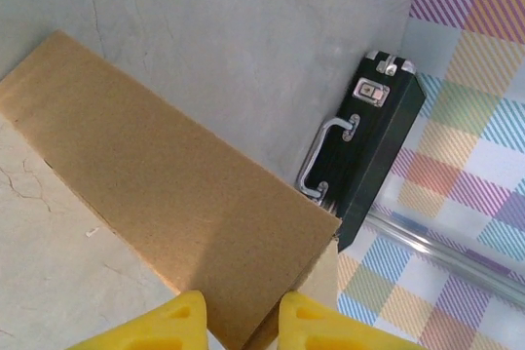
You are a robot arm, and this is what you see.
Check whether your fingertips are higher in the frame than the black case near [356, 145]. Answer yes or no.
No.

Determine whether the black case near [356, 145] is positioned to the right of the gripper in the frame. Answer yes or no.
Yes

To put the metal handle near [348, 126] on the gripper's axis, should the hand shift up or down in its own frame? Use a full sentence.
To aim directly at the metal handle near [348, 126], the end effector must shift, in its own frame, down.

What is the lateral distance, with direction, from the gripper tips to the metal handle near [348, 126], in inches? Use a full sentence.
With respect to the gripper tips, the lateral displacement of the metal handle near [348, 126] is 5 inches right.

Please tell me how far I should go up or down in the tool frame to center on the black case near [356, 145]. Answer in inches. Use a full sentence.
For the arm to point straight at the black case near [356, 145], its up/down shift in gripper coordinates is 4 inches down.

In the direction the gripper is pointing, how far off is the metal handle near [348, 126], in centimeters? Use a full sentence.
The approach-axis offset between the TCP and the metal handle near [348, 126] is 38 centimeters.

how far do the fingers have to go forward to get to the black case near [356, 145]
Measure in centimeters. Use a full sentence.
Counting only the direction the gripper points, the black case near [356, 145] is ahead of the jaw tips by 38 centimeters.

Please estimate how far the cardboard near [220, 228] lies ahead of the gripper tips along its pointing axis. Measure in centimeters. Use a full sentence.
Moving straight along its axis, the tool tip reaches the level of the cardboard near [220, 228] after 2 centimeters.

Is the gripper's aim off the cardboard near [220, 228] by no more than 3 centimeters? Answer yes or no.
Yes

